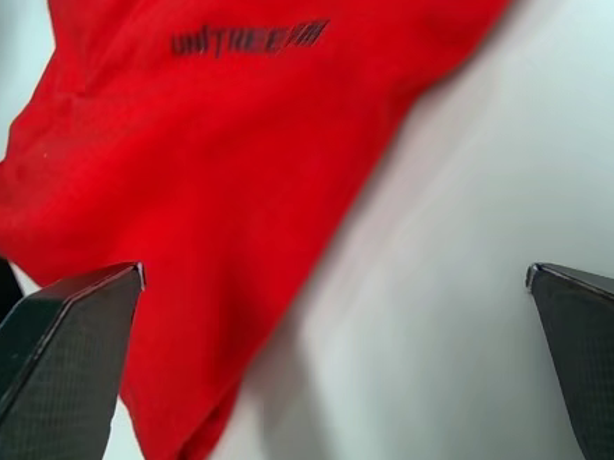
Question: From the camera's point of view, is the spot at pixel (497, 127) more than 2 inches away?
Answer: yes

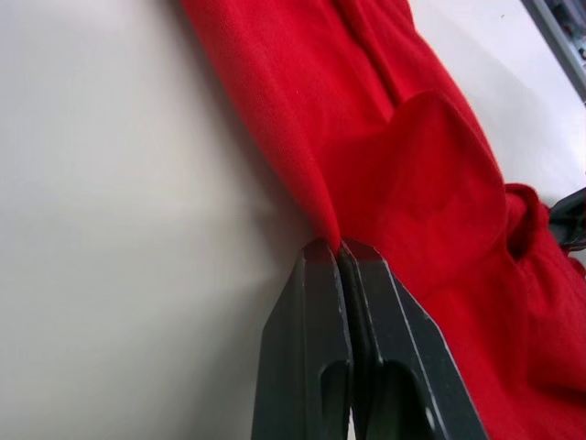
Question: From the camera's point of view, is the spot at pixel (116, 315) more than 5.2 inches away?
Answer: no

